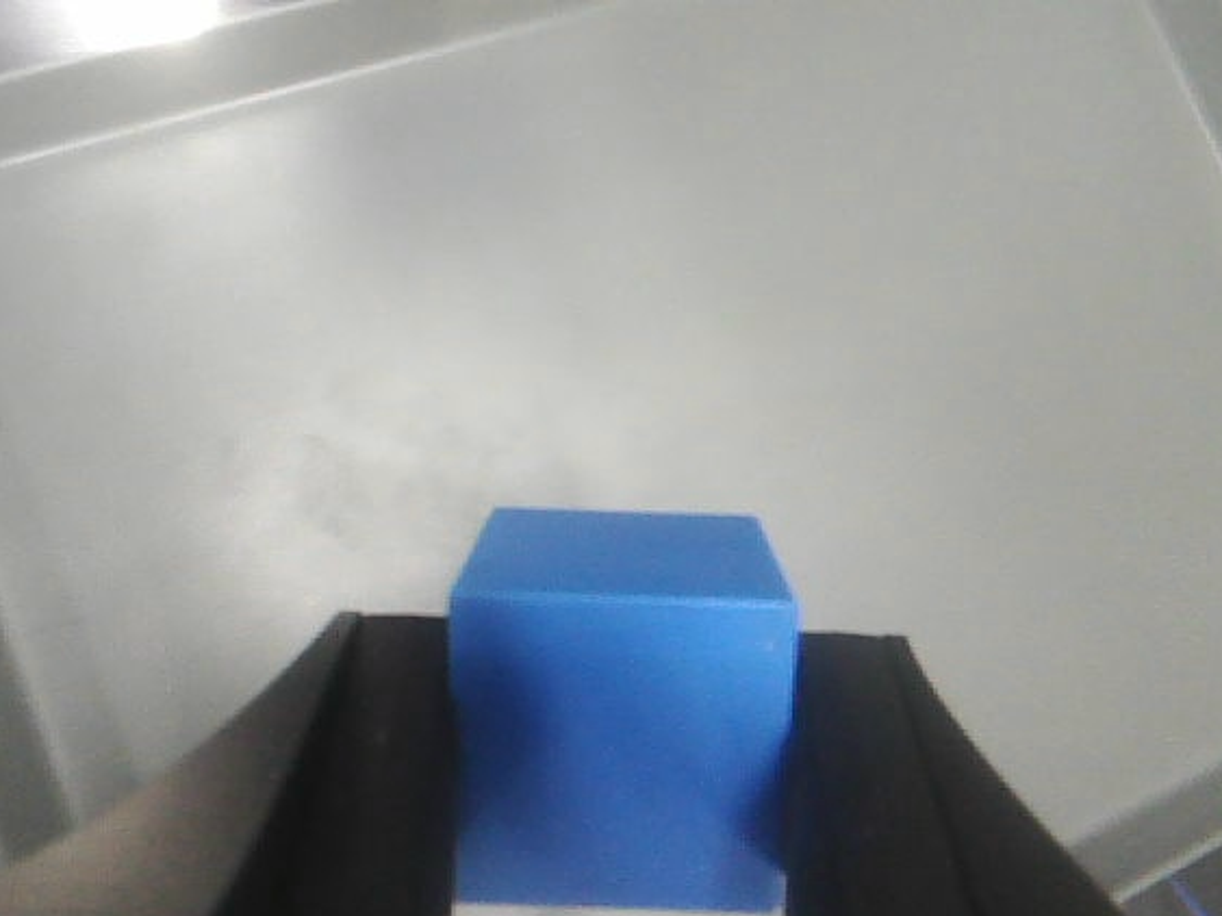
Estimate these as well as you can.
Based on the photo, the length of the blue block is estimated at 4.5 cm.
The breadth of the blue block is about 3.2 cm.
